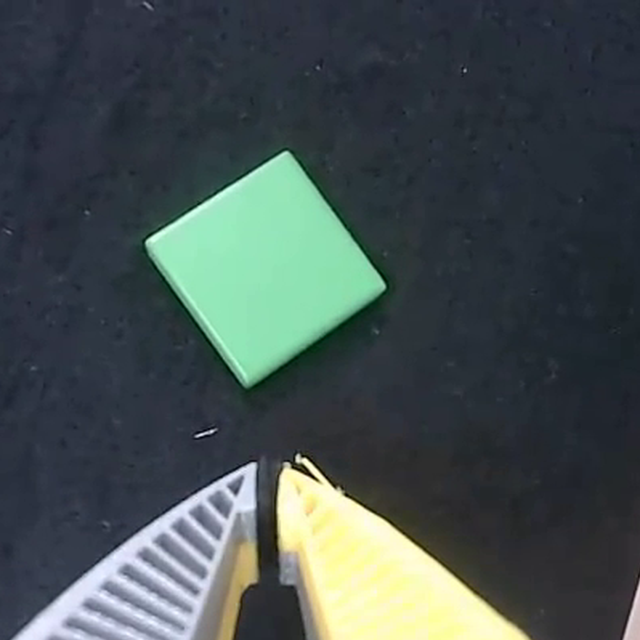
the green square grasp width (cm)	4
